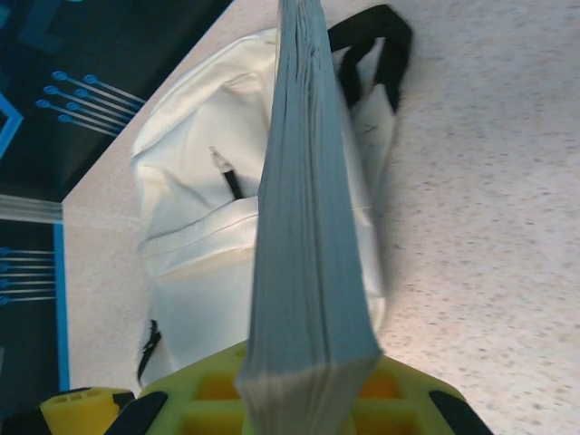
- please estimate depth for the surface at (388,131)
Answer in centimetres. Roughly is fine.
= 32
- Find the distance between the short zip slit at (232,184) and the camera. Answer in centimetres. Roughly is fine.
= 33
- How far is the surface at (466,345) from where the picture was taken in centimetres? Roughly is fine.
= 26
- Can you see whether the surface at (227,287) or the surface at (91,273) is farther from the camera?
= surface at (91,273)
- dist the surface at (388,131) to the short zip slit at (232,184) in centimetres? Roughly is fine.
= 15
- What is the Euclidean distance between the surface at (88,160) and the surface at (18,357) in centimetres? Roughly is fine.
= 42
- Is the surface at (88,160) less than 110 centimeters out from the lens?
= Yes.
